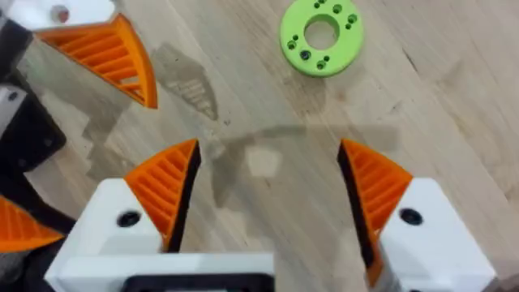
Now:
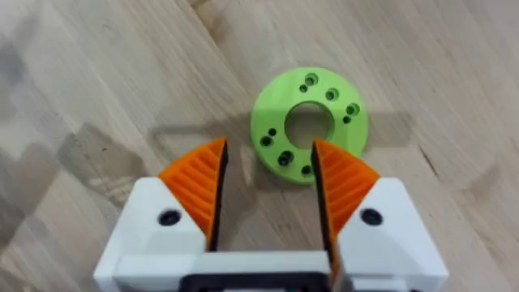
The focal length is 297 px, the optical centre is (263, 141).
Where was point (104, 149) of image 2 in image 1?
[176, 60]
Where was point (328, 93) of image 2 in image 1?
[334, 8]
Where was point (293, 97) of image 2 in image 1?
[310, 11]
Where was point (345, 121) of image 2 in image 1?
[347, 27]
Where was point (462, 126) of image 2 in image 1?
[435, 33]
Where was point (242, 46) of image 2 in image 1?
out of view
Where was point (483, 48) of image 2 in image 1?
out of view
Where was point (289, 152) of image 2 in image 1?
[308, 51]
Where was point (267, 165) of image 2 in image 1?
[292, 61]
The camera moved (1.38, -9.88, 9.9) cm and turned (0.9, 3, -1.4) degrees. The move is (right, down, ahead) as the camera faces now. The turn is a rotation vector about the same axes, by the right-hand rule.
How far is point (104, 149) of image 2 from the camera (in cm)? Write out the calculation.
Match in image 1: (176, 60)
Lens distortion: small
With the camera's turn undone = (176, 60) rotated by (-0.9, -3, 1.4) degrees = (161, 61)
Shift in y = 61 - 149 = -88 px
Pixels from centre = 61 - 141 = -80 px
Depth = (focal length * move down - pixels from centre * move ahead) / shift = (297 * (-9.88) - (-80) * 9.9) / (-88) = (-2934.36 - (-792)) / (-88) = -2142.36 / (-88) = 24.3 cm
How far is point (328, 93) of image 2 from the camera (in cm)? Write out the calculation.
Match in image 1: (334, 8)
Lens distortion: small
With the camera's turn undone = (334, 8) rotated by (-0.9, -3, 1.4) degrees = (320, 17)
Shift in y = 17 - 93 = -76 px
Pixels from centre = 17 - 141 = -124 px
Depth = (focal length * move down - pixels from centre * move ahead) / shift = (297 * (-9.88) - (-124) * 9.9) / (-76) = (-2934.36 - (-1227.6)) / (-76) = -1706.76 / (-76) = 22.5 cm
